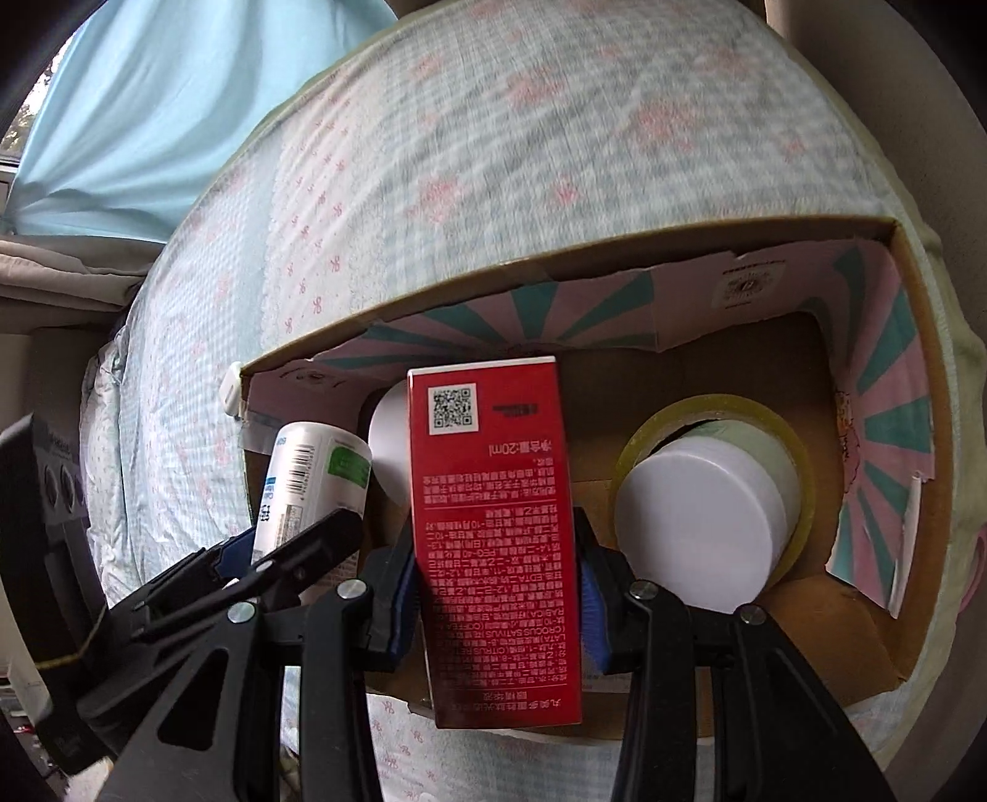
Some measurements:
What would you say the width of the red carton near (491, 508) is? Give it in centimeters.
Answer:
4.0 centimeters
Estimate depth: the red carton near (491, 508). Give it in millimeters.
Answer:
91 millimeters
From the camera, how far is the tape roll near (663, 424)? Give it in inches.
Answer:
5.7 inches
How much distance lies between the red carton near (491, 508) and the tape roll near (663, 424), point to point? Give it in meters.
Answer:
0.091 meters
